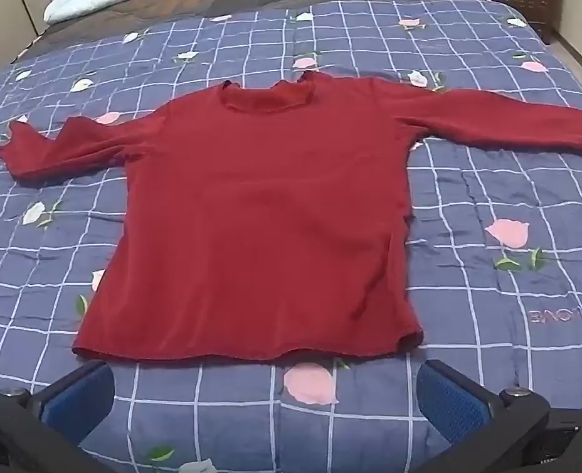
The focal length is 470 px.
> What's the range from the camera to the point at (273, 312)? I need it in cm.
Approx. 45.9 centimetres
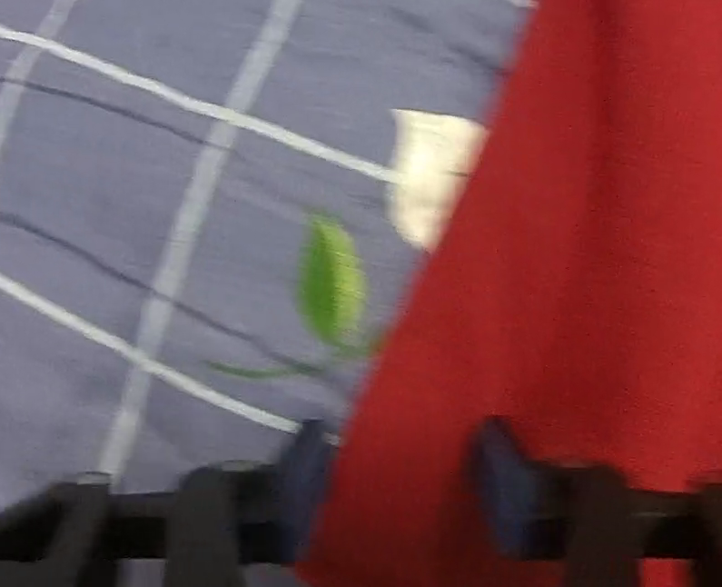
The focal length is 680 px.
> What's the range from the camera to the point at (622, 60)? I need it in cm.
Approx. 15.9 centimetres
